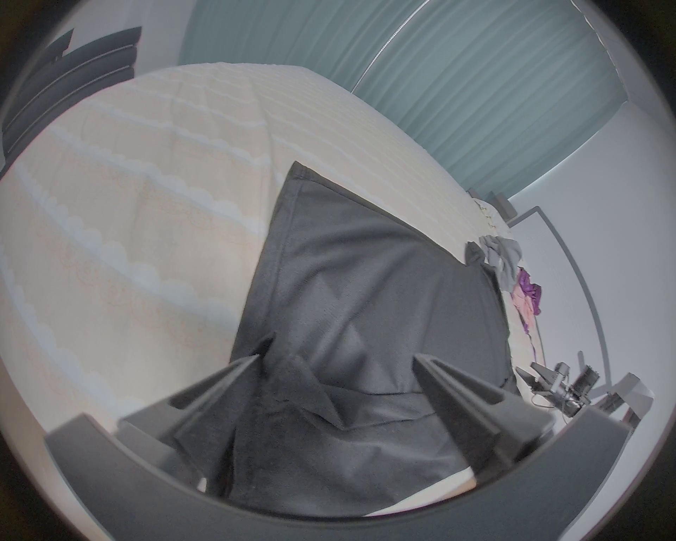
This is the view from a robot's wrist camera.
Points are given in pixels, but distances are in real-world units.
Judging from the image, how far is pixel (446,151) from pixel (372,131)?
Close to 116.5cm.

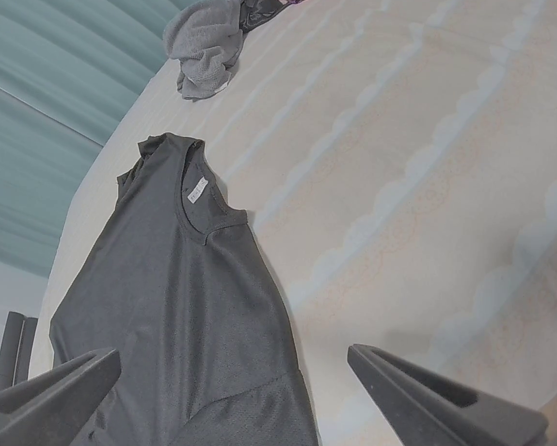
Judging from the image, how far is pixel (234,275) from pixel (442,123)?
Close to 18.2cm.

